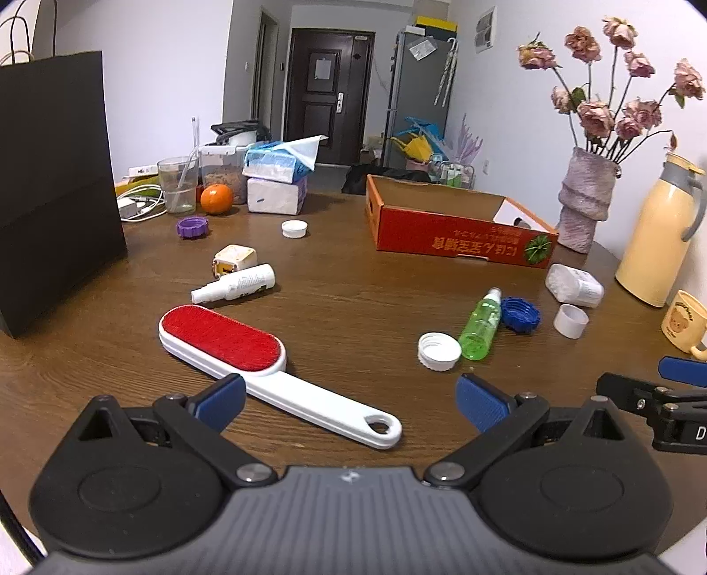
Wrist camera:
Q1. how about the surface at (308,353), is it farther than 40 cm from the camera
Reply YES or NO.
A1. NO

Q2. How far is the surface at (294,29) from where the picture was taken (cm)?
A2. 343.2 cm

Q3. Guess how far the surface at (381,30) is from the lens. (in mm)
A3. 3425 mm

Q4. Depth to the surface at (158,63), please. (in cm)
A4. 194.1 cm

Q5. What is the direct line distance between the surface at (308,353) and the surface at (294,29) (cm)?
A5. 491.6 cm

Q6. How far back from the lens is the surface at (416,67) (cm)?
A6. 242.9 cm

